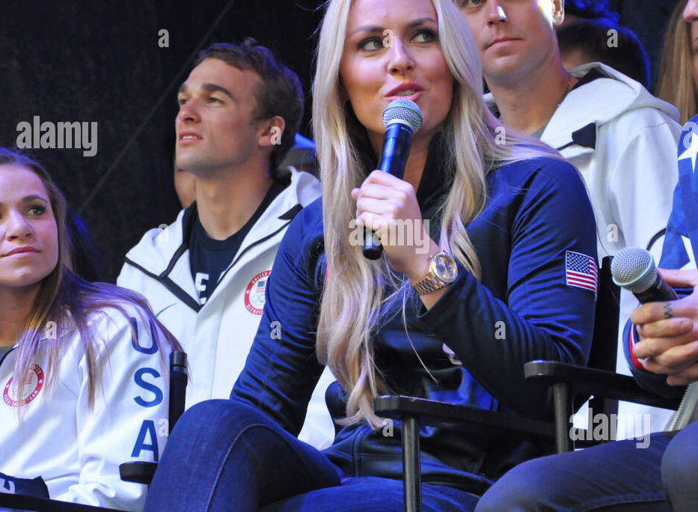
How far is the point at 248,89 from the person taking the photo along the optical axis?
22.5 feet

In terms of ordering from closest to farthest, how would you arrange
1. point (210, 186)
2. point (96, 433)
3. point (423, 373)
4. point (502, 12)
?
point (423, 373) < point (96, 433) < point (502, 12) < point (210, 186)

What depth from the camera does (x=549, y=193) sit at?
3.86m

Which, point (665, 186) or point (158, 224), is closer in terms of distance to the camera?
point (665, 186)

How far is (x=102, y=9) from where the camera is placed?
723cm

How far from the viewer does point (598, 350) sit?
3914mm

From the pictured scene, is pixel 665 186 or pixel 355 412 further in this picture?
pixel 665 186

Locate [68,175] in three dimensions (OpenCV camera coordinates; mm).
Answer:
(-782, -224, 7291)

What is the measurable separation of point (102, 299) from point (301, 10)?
2.05m

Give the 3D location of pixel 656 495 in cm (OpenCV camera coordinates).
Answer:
(37, 29, 313)

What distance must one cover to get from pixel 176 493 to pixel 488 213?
845 millimetres

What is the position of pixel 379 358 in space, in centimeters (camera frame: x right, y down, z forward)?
(5, 15, 389)

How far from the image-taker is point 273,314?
168 inches

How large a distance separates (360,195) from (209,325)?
3.07 m

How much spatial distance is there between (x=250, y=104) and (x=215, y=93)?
0.10 m

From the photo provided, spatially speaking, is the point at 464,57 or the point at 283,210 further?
the point at 283,210

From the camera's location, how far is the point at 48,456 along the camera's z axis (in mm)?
4820

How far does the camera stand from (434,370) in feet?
12.5

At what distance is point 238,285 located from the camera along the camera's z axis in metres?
6.44

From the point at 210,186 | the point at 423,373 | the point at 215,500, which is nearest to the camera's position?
the point at 215,500

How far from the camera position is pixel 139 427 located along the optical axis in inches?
180

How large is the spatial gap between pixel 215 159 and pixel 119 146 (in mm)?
503

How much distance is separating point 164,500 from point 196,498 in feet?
0.17
